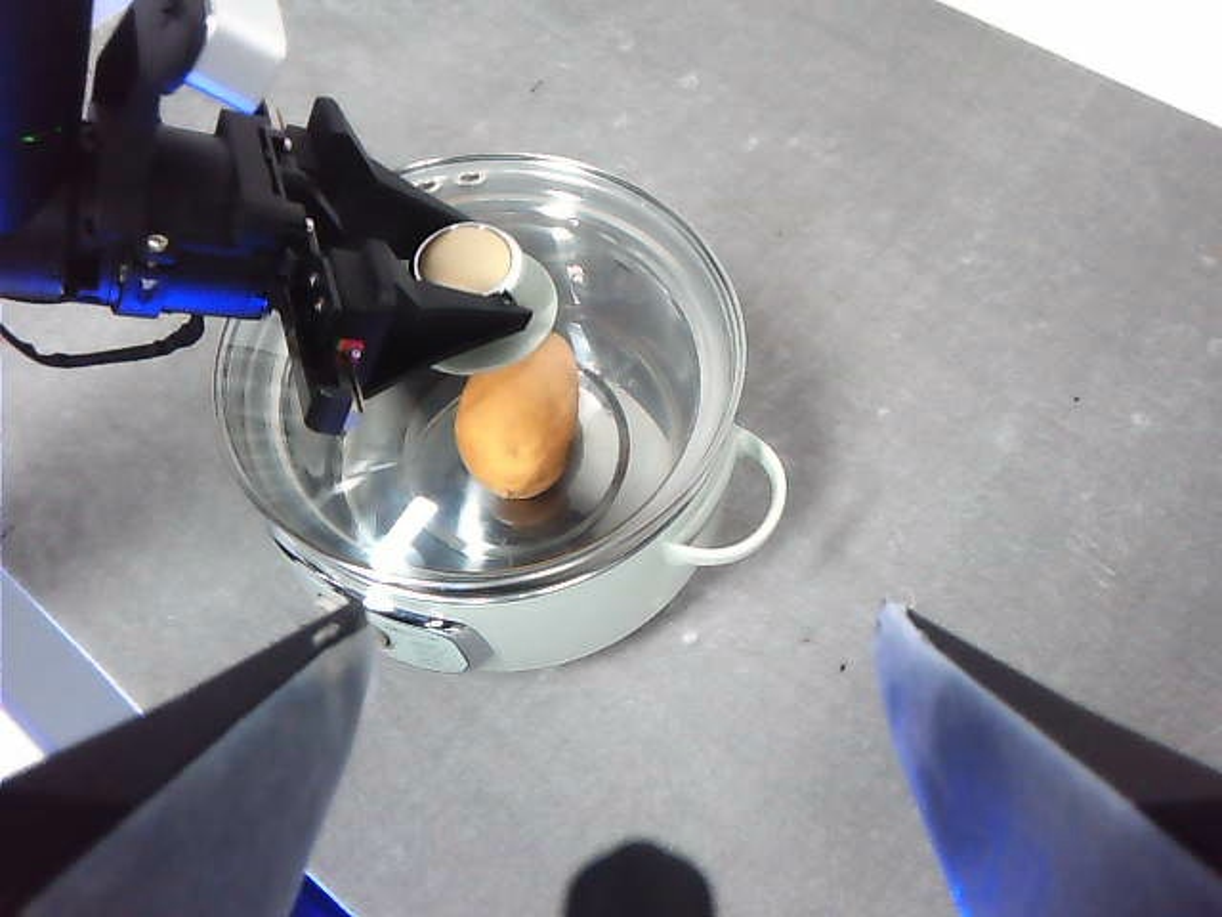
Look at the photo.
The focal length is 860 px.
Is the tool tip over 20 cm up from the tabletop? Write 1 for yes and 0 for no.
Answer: 1.
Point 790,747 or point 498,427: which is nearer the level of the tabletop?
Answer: Point 790,747.
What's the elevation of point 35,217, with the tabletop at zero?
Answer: About 26.5 cm.
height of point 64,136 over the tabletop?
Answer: About 28.3 cm.
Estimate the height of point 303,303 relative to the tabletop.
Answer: About 21.4 cm.
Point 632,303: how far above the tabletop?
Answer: About 10.6 cm.
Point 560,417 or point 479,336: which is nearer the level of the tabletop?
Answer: Point 560,417.
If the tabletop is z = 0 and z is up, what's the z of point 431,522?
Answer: About 5.5 cm.
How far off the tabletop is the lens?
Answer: About 48.5 cm.
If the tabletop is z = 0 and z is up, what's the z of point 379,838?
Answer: About 0.0 cm.
